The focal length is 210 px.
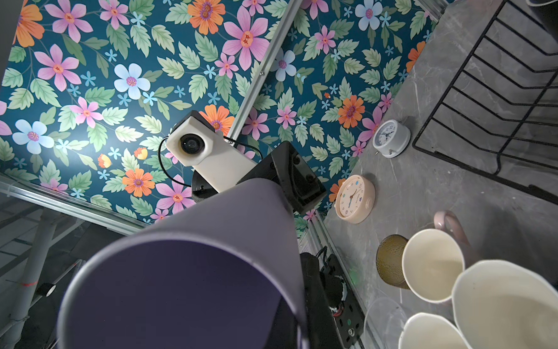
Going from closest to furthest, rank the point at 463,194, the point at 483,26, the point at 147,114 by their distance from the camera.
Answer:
the point at 463,194 → the point at 483,26 → the point at 147,114

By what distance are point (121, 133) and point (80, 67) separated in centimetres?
17.5

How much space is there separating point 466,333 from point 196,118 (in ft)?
1.03

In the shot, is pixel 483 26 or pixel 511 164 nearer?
pixel 511 164

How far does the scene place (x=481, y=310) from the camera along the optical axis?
0.20 metres

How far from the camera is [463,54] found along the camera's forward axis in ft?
1.43

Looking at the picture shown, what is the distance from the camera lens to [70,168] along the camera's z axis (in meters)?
0.69

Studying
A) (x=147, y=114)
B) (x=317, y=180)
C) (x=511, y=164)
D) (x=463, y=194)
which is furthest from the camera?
(x=147, y=114)

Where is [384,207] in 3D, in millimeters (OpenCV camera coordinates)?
(255, 73, 489)

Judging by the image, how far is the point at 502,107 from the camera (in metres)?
0.32

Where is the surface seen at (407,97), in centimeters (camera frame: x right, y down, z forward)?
(36.7, -20.6, 56.1)

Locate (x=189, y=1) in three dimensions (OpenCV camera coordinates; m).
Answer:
(-0.237, -0.434, 0.576)

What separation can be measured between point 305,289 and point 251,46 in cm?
66.8

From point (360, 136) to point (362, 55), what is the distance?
250 millimetres

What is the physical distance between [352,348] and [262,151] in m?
0.54

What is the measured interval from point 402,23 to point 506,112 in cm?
47.0

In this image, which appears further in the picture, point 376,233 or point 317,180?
point 376,233

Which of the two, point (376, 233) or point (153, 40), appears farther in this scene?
point (153, 40)

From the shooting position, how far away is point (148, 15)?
58.3 cm

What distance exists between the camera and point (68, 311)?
0.08 meters

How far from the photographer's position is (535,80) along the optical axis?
0.947ft

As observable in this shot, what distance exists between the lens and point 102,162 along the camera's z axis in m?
0.69

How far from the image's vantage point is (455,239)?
0.766 ft
